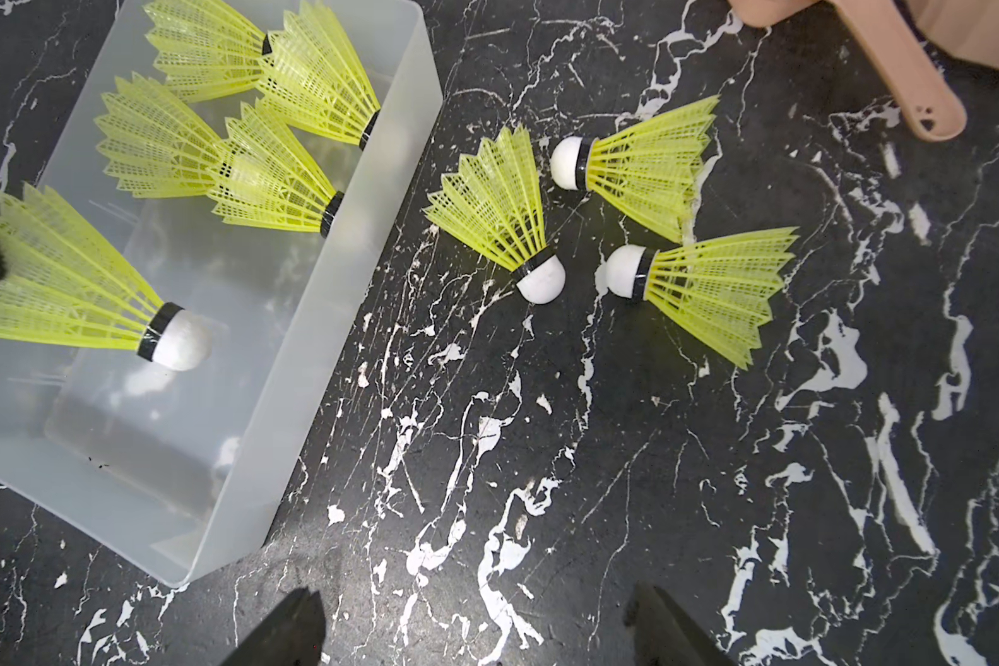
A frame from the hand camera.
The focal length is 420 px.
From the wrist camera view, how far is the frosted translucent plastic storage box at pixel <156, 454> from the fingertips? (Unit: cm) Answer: That's about 26.1 centimetres.
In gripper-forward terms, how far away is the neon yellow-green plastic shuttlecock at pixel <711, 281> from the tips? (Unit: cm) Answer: I'd say 12.7 centimetres.
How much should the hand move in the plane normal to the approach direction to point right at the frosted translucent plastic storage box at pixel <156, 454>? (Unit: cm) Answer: Move the gripper 20.1 centimetres left and 7.5 centimetres down.
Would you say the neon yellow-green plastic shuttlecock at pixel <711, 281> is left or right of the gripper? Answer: That's right.
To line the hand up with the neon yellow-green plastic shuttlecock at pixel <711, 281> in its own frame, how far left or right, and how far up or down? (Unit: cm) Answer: The in-plane displacement from the gripper axis to the neon yellow-green plastic shuttlecock at pixel <711, 281> amounts to 10.5 centimetres right and 3.5 centimetres up.
